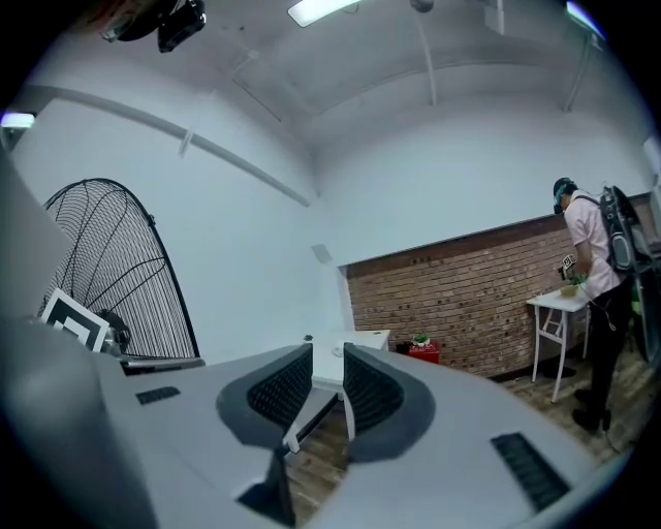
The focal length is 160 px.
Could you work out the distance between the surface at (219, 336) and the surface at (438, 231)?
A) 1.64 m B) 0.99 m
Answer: A
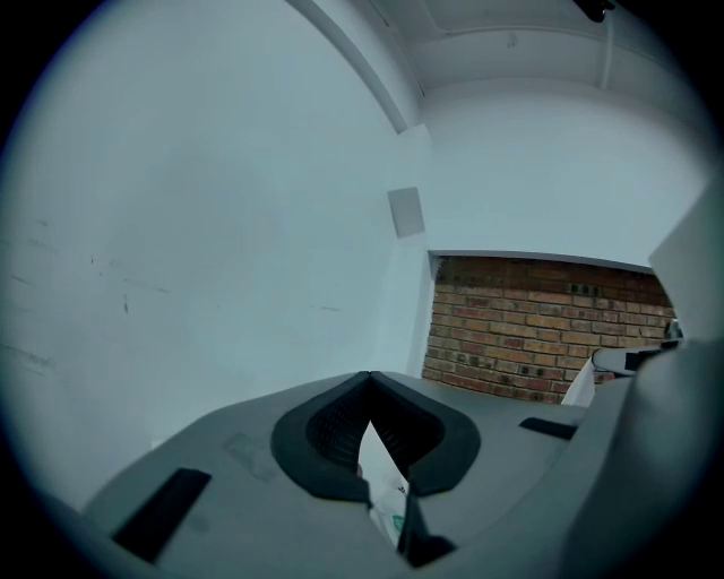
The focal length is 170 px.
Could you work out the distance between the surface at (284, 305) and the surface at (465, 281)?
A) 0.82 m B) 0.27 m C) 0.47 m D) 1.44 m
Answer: A
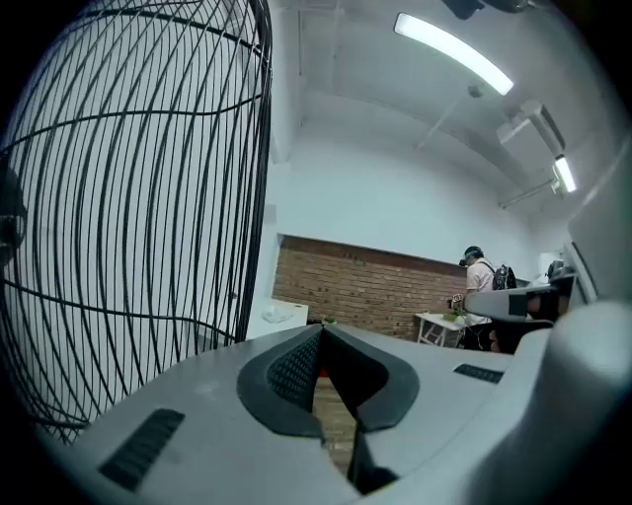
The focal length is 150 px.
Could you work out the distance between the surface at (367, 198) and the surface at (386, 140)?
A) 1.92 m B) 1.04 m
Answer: B
